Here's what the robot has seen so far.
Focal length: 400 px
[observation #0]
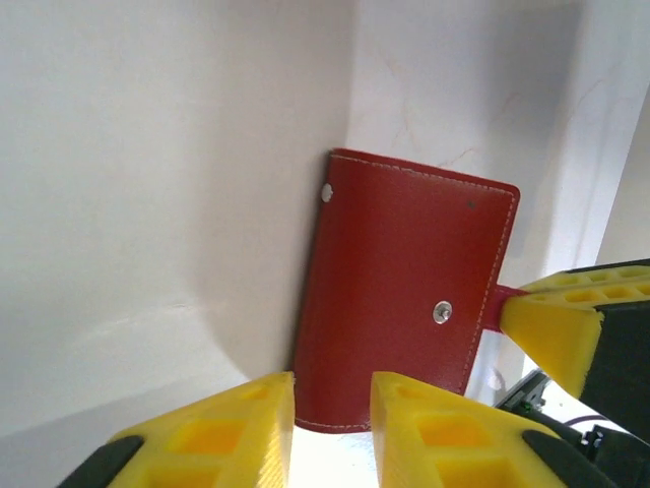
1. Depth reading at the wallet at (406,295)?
About 0.148 metres from the camera.
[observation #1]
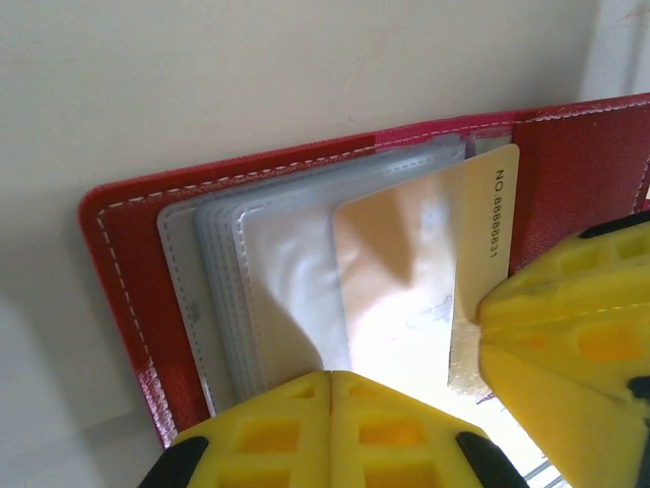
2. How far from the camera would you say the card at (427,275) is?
The card at (427,275) sits about 0.097 metres away.
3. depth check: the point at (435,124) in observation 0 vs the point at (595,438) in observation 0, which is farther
The more distant is the point at (595,438) in observation 0.
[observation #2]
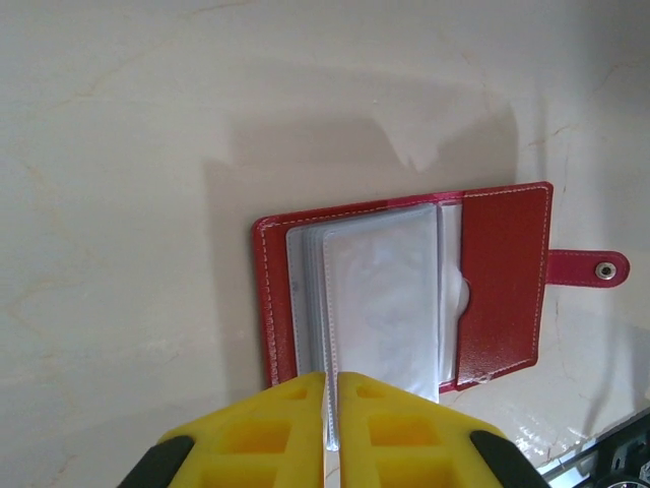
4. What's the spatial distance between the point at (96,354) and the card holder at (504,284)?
Just about 0.180 metres.
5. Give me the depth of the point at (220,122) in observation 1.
Looks like 0.072 metres.
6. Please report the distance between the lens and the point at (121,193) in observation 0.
Its depth is about 0.097 metres.
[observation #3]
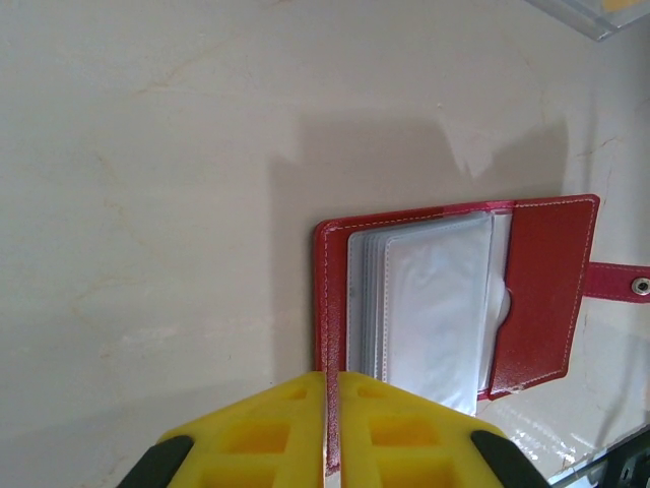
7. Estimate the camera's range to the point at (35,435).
The depth is 0.107 metres.
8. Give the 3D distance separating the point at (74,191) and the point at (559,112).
I'd say 0.197 metres.
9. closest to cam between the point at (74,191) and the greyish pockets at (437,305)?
The point at (74,191) is closer to the camera.
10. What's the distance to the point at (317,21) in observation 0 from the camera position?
0.125 metres.
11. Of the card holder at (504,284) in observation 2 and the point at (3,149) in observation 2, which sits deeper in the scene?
That's the card holder at (504,284) in observation 2.
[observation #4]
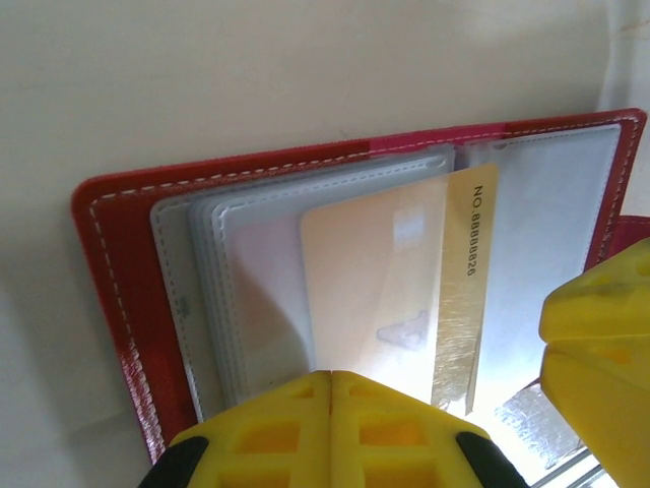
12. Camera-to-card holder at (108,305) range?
Around 0.074 metres.
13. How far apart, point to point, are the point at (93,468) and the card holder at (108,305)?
Approximately 0.044 metres.
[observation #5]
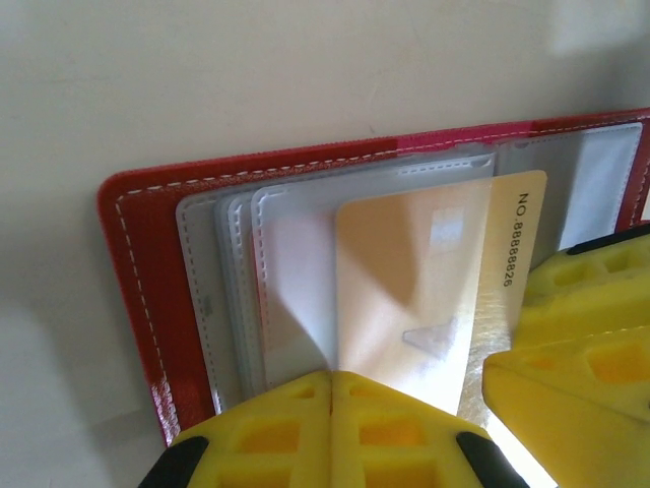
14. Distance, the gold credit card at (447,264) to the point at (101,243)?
Just about 0.073 metres.
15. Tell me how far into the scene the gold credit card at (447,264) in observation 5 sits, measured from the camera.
Maybe 0.095 metres.
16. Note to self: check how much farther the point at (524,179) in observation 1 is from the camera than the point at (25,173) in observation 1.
Estimated 0.051 metres.
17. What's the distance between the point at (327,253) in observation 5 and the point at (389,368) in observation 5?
Just about 0.038 metres.
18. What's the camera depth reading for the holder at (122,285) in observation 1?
Estimated at 0.070 metres.
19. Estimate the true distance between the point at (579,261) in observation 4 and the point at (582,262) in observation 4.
Somewhere around 0.002 metres.
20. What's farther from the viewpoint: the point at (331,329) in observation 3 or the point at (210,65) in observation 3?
The point at (331,329) in observation 3 is farther.
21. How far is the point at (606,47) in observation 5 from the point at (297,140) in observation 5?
Around 0.094 metres, point to point.
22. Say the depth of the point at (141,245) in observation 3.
0.109 metres or so.
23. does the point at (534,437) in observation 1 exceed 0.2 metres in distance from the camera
No
